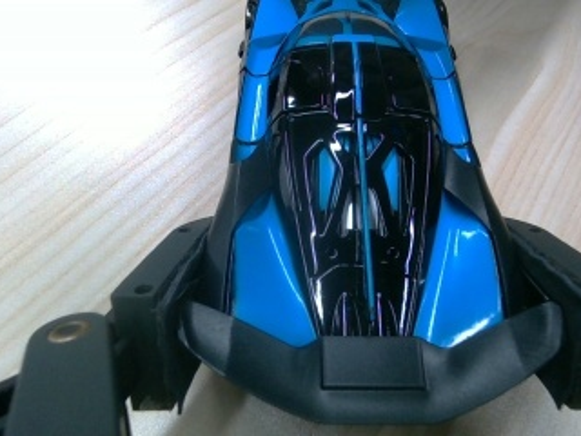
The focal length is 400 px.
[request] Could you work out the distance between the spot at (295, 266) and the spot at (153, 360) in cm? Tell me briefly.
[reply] Approximately 2.8 centimeters.
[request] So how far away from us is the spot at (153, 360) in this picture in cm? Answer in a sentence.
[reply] That's 6.6 centimeters.
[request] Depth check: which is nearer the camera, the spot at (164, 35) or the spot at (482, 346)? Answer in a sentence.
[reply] The spot at (482, 346) is closer to the camera.
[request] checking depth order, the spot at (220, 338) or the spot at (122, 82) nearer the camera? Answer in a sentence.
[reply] I'd say the spot at (220, 338).
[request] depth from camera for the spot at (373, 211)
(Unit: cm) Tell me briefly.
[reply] Close to 7.2 centimeters.
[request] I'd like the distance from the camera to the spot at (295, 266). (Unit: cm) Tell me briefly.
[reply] 7.2 centimeters from the camera.
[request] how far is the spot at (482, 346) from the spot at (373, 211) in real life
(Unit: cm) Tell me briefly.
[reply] About 2.9 centimeters, straight-line.
